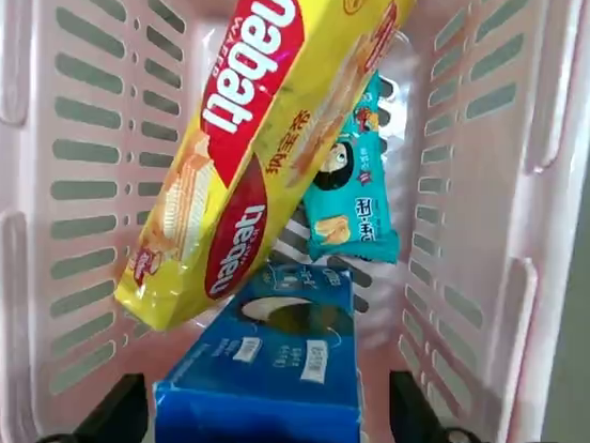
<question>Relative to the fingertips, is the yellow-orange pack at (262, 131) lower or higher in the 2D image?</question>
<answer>higher</answer>
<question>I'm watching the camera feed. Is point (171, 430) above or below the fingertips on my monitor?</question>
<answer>below</answer>
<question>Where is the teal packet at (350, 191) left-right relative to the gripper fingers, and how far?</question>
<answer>41 mm to the right</answer>
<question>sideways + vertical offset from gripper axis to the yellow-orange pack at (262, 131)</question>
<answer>5 mm to the left and 93 mm up</answer>
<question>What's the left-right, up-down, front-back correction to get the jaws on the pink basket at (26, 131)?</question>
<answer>90 mm to the left, 91 mm up and 5 mm forward</answer>
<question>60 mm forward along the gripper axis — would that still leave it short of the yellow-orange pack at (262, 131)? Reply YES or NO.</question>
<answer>NO</answer>
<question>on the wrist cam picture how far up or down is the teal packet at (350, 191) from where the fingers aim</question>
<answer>67 mm up</answer>
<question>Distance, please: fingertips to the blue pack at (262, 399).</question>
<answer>43 mm</answer>
